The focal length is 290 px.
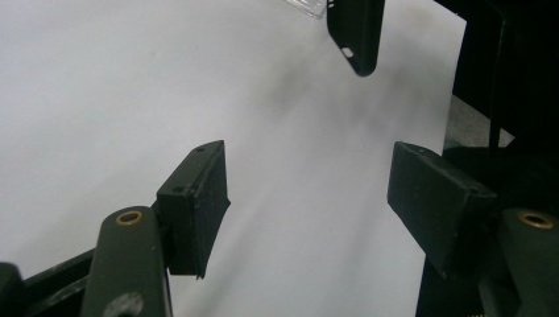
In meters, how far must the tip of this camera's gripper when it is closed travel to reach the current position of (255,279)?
0.08

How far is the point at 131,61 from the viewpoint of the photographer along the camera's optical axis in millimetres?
210

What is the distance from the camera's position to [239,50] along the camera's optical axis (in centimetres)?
25.1

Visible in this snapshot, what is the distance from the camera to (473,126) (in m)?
1.26

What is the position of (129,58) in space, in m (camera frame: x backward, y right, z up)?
(-0.211, -0.111, 0.074)

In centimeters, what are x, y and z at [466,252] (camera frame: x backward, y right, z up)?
(-7.4, 4.9, -2.5)

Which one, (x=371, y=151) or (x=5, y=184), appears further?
(x=371, y=151)

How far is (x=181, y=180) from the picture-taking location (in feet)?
0.25

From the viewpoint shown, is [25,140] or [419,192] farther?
[25,140]

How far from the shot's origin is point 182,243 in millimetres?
73

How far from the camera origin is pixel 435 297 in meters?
0.20

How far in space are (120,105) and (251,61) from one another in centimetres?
11.2

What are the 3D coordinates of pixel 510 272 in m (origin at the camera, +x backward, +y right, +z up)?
(-0.063, 0.051, -0.025)

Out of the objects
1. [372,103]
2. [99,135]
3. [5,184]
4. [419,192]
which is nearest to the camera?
[419,192]

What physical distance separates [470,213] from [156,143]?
0.17 m

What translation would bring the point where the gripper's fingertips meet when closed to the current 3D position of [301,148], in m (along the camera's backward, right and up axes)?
(-0.105, 0.006, 0.010)

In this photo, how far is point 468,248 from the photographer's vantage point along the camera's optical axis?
0.242 ft

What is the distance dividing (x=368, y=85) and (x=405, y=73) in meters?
0.06

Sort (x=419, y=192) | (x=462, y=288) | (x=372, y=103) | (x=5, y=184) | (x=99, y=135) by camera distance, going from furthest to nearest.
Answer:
1. (x=372, y=103)
2. (x=462, y=288)
3. (x=99, y=135)
4. (x=5, y=184)
5. (x=419, y=192)

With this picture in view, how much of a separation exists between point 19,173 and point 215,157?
130 millimetres

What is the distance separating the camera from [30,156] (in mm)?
155

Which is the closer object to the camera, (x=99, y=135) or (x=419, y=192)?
(x=419, y=192)

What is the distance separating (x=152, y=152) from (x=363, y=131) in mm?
168

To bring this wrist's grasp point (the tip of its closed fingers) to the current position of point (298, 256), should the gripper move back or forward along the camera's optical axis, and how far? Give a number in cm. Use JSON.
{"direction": "forward", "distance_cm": 6.1}

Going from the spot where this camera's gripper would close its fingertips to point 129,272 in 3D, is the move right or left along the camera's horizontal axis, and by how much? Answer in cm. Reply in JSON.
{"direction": "left", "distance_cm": 3.8}

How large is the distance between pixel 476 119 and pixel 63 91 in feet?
4.99

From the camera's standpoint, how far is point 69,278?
2.40 inches
